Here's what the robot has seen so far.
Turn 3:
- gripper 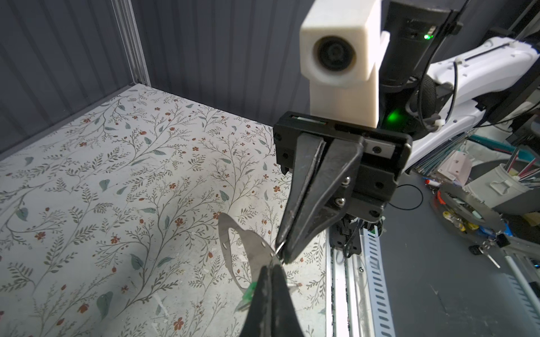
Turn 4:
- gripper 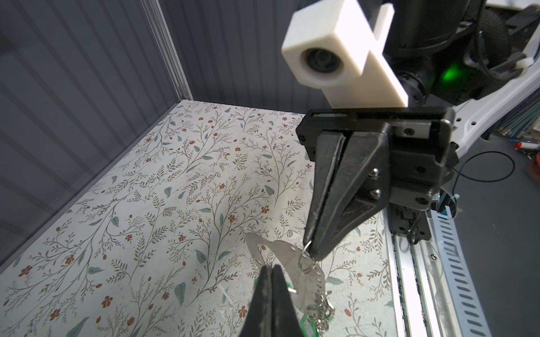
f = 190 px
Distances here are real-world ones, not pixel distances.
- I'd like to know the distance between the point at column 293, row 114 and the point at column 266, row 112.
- Estimated: 3.8in.
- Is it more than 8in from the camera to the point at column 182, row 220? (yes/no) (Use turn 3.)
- Yes
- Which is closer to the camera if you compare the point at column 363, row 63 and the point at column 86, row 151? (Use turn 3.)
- The point at column 363, row 63, by the look of it.
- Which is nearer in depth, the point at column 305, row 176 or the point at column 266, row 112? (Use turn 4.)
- That would be the point at column 305, row 176.
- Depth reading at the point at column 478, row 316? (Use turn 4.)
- The point at column 478, row 316 sits about 11.4in away.
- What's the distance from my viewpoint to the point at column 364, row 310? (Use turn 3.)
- Approximately 13.9in.
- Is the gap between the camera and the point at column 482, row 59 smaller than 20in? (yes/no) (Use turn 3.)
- Yes
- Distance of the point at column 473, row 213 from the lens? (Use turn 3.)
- I'd say 21.9in.
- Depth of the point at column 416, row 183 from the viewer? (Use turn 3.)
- The camera is 25.1in from the point at column 416, row 183.
